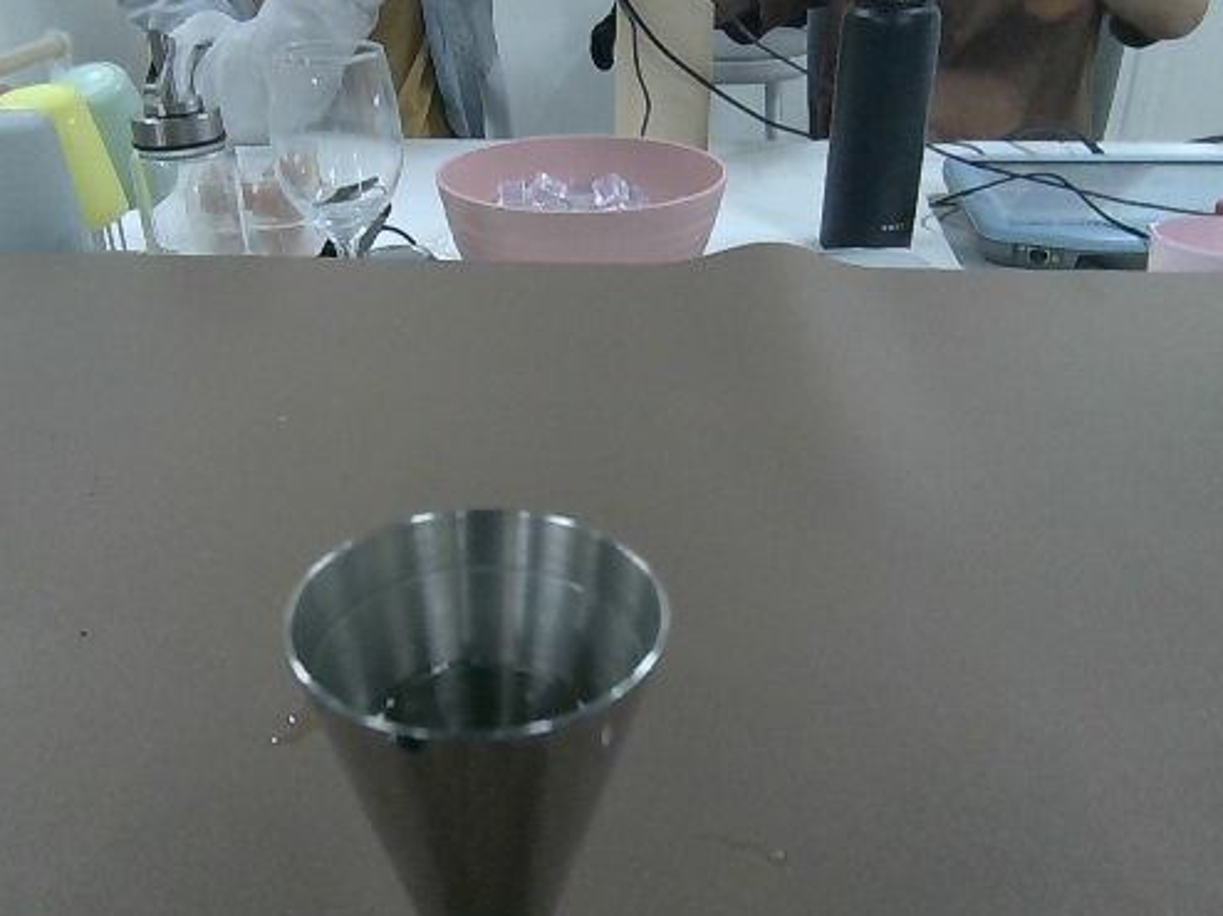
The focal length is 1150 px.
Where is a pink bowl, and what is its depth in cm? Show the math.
Position in the image: (632, 236)
Edges: (441, 199), (719, 199)
Size in the image = 719 - 441 = 278 px
Real size ≈ 17.6 cm
Depth = focal length × real size / size in the image = 1150 × 17.6 / 278 = 72.8 cm
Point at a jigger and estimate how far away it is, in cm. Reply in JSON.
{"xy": [471, 647], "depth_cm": 16.6}
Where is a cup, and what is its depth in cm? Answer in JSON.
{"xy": [1187, 243], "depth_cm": 70.7}
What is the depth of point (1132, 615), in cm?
32.4
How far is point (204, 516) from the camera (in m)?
0.383
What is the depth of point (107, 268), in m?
0.601
